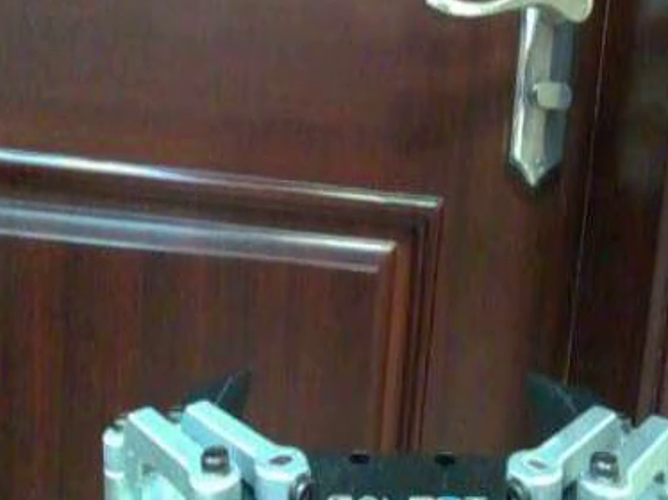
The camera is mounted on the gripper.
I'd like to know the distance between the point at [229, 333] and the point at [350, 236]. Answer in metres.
0.107 metres.

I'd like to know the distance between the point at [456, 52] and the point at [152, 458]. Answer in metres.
0.336 metres.

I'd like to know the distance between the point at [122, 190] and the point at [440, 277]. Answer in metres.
0.241 metres.

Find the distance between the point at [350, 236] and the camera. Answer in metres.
0.440 metres.

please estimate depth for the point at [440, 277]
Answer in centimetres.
44.7 centimetres.

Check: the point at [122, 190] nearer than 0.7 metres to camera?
Yes.

